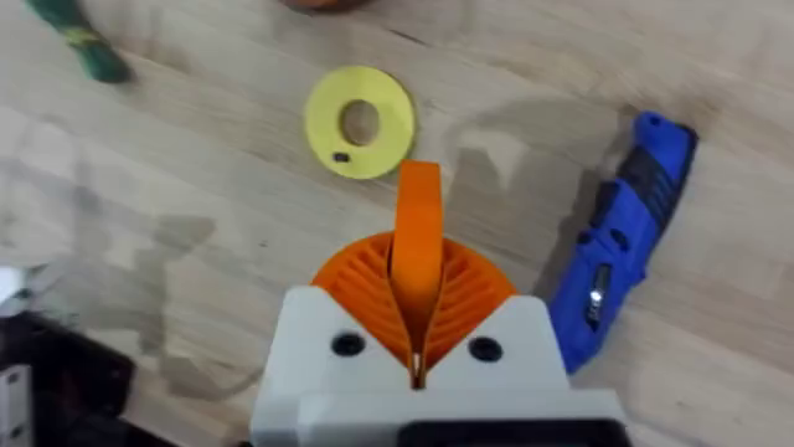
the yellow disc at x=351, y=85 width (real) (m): 0.088
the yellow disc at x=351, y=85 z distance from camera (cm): 35.7
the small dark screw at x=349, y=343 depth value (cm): 14.0
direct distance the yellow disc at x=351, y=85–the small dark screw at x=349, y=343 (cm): 26.0
